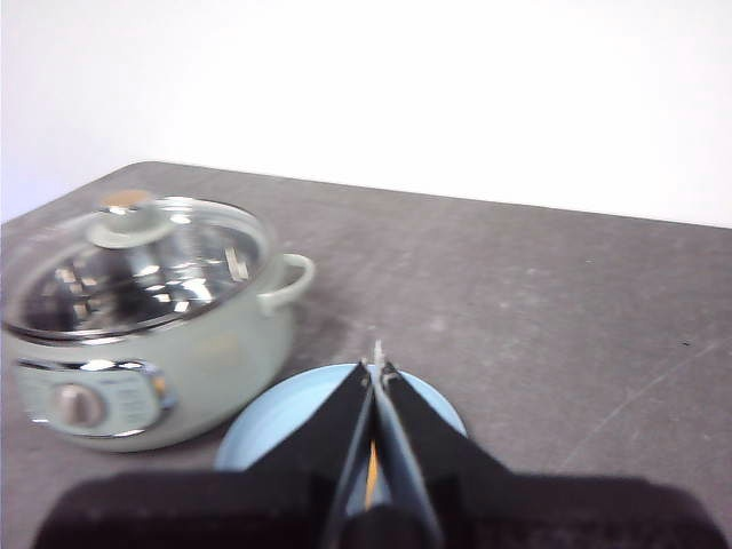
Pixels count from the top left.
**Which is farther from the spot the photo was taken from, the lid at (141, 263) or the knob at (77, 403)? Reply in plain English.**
The lid, by depth.

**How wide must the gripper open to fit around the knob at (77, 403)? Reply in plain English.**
3.7 centimetres, roughly.

